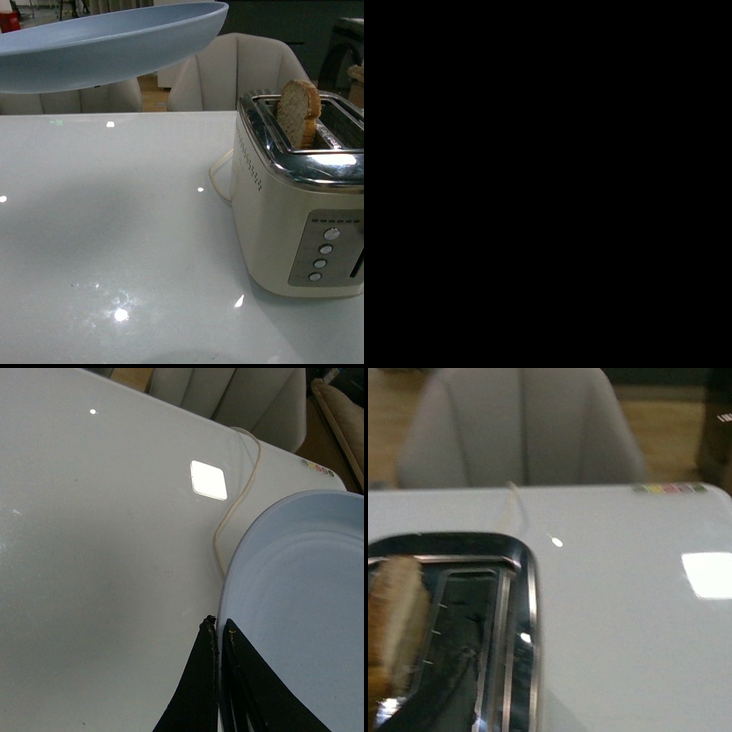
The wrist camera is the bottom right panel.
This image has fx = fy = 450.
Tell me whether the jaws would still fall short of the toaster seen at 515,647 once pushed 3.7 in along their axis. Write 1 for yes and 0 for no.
1

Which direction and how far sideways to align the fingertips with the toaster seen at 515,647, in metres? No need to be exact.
Looks like 0.05 m to the left.

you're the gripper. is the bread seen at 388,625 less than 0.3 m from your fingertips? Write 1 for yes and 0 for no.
1

